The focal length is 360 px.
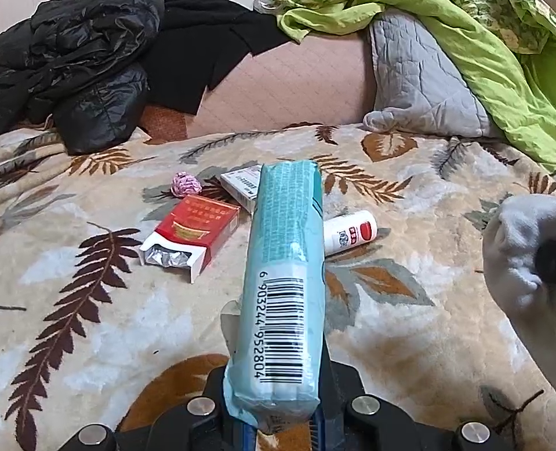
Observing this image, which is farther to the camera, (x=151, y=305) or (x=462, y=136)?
(x=462, y=136)

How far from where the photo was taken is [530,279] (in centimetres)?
12.7

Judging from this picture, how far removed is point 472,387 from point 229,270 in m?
0.202

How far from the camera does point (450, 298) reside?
0.259 meters

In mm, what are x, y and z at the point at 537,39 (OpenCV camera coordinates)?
(626, -466, 609)

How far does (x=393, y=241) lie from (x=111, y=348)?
10.25 inches

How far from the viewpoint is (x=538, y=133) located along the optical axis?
573mm

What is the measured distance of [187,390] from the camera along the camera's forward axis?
0.186 metres

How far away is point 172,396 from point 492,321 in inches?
9.22

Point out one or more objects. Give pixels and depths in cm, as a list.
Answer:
- pink wrapper ball (185,184): 38.6 cm
- grey pillow (425,79): 59.7 cm
- red cigarette box (193,230): 30.3 cm
- sock (541,293): 12.5 cm
- light blue tissue pack (286,282): 8.4 cm

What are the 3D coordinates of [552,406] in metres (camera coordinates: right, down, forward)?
(0.181, 0.116, 0.159)

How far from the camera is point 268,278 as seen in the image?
8.5 centimetres

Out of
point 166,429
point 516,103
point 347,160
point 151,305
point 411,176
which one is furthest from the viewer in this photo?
point 516,103

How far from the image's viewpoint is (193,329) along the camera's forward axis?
0.231m

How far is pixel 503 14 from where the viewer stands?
61.9 cm

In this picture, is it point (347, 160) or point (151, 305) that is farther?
point (347, 160)

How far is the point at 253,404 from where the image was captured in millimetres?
71
